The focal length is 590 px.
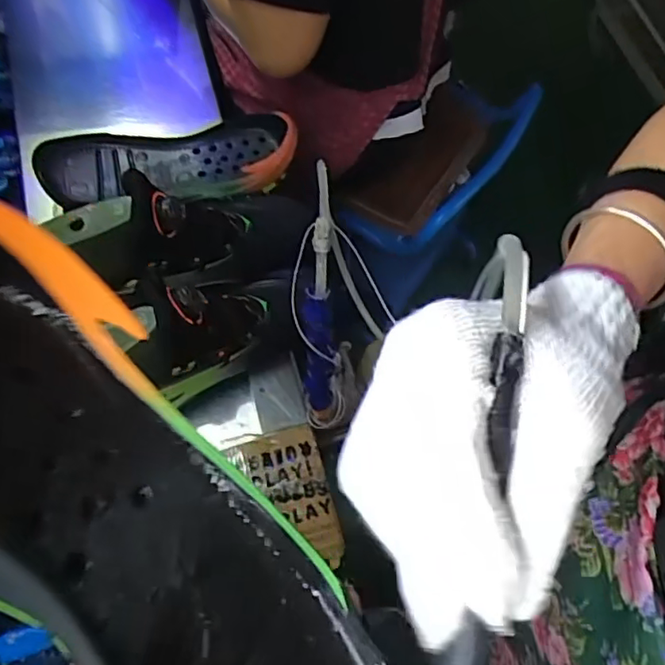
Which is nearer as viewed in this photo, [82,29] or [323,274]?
[323,274]

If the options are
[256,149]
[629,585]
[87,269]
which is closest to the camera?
[87,269]

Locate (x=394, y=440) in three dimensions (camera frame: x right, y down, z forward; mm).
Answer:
(22, 39, 212)

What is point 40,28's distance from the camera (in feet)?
4.508

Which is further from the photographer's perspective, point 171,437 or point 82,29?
point 82,29

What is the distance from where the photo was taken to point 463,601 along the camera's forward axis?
17.5 cm

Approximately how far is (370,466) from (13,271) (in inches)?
5.51

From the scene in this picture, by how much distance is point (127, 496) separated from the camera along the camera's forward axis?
20.5 cm

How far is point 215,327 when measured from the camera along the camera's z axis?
1.720 feet

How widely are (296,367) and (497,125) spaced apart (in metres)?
0.706

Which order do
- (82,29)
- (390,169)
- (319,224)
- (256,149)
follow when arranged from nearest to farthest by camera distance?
(319,224), (256,149), (390,169), (82,29)

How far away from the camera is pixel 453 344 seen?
19.8 centimetres

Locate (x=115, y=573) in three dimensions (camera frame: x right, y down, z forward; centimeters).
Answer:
(-7.0, 7.8, 19.1)

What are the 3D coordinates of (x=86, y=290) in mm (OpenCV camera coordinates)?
(-84, -14, 201)

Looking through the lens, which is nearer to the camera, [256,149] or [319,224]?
[319,224]

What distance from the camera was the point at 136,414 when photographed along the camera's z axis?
0.717 ft

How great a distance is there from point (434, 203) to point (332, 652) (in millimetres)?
838

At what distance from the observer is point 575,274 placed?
257mm

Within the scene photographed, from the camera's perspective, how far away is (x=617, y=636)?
29.4 cm

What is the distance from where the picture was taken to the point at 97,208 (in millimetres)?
501

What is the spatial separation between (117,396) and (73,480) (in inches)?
1.32

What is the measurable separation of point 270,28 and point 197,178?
0.174 metres

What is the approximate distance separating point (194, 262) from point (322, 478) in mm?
235
